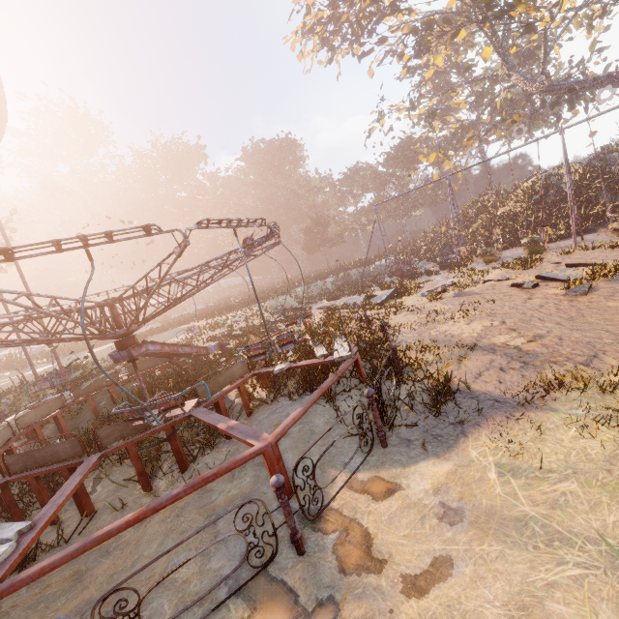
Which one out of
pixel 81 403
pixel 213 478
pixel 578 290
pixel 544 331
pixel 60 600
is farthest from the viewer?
pixel 81 403

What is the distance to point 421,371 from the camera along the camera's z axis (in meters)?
6.59

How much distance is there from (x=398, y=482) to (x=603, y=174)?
1105 inches

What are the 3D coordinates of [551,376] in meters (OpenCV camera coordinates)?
(4.03, 1.12, 5.14)

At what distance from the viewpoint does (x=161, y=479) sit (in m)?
6.18

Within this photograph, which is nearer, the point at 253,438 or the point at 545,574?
the point at 545,574

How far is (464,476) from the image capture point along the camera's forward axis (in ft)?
12.5

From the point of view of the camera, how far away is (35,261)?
70.4 meters

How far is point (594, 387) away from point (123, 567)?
23.9ft

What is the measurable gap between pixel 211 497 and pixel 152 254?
59.2 m

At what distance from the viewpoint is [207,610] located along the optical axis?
3.18 m

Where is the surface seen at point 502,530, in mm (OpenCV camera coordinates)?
(1900, 2176, 3047)

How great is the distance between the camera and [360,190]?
2699 inches

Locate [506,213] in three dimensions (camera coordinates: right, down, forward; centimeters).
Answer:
(1624, -794, 2553)

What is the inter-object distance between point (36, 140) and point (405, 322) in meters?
74.2

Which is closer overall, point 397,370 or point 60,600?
point 60,600

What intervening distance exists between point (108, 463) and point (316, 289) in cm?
2408

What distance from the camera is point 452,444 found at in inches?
174

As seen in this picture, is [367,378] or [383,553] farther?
[367,378]

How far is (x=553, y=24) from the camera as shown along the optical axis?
3028 centimetres

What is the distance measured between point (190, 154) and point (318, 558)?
253 ft

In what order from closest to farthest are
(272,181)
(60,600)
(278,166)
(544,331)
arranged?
(60,600)
(544,331)
(278,166)
(272,181)

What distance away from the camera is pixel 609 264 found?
10383mm
